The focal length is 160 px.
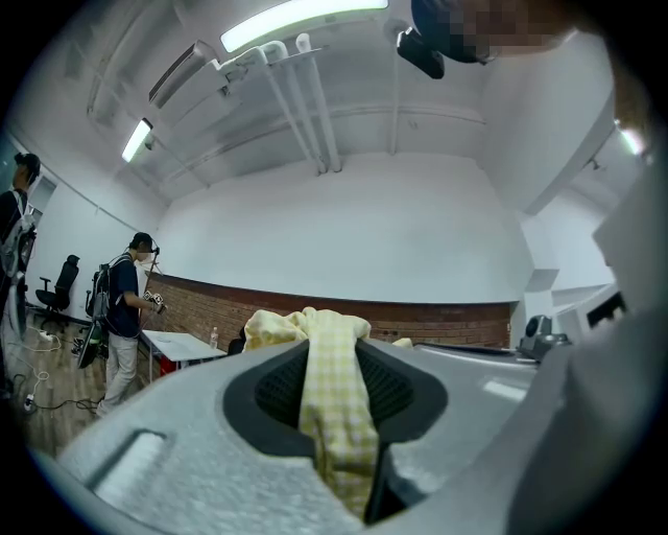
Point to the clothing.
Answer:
(334, 403)

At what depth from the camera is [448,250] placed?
1.104 meters

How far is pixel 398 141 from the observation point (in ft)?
4.741

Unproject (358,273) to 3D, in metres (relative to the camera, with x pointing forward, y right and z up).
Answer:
(1.199, 0.190, -0.063)

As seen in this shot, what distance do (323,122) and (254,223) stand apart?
1.227 meters

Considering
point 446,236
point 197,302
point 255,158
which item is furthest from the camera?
point 255,158

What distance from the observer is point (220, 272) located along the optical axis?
1.502 m

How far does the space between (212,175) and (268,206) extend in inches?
61.49

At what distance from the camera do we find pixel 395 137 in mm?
1352

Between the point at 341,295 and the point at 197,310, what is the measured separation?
1850 mm

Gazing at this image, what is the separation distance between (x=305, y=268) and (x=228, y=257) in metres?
0.959

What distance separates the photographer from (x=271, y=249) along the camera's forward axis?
1442 millimetres

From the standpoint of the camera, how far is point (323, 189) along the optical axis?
1561 millimetres

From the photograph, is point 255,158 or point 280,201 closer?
point 280,201

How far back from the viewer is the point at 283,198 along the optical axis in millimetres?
1641

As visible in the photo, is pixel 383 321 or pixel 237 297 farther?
pixel 237 297

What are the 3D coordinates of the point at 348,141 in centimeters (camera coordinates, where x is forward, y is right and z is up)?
(154.2, 16.5, 142.7)

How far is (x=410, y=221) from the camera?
1.251 meters
